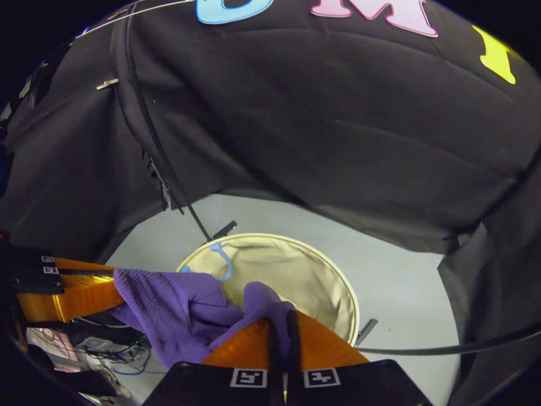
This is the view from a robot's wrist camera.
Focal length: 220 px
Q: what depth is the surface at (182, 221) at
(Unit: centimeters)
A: Looks like 109.0 centimeters.
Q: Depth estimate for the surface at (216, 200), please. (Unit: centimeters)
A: Looks like 114.2 centimeters.
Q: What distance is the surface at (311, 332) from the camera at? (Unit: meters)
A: About 0.102 meters.
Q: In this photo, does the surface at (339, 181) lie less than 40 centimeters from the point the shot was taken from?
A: No.
